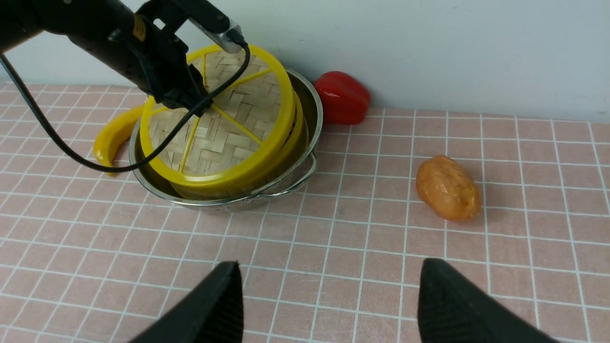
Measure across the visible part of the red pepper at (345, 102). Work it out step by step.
Physical span ≈ 8.5 cm
Endpoints: (336, 71), (352, 124)
Span in the image = √((352 − 336)² + (124 − 71)²) = 55 px
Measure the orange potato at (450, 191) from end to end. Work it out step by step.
Physical span ≈ 9.3 cm
Endpoints: (421, 163), (476, 215)
Span in the image = √((476 − 421)² + (215 − 163)²) = 76 px
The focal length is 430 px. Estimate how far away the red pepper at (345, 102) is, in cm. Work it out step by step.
Depth = focal length × physical span ÷ span in the image = 430 × 8.5 ÷ 55 = 66.5 cm
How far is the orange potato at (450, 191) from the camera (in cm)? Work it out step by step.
Depth = focal length × physical span ÷ span in the image = 430 × 9.3 ÷ 76 = 52.6 cm
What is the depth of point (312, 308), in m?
0.515
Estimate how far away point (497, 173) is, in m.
0.589
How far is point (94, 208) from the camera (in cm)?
66.4
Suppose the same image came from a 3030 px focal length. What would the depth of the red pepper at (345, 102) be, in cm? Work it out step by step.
Depth = focal length × physical span ÷ span in the image = 3030 × 8.5 ÷ 55 = 468.3 cm
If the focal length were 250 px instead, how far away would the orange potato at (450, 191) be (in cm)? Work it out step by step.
Depth = focal length × physical span ÷ span in the image = 250 × 9.3 ÷ 76 = 30.6 cm
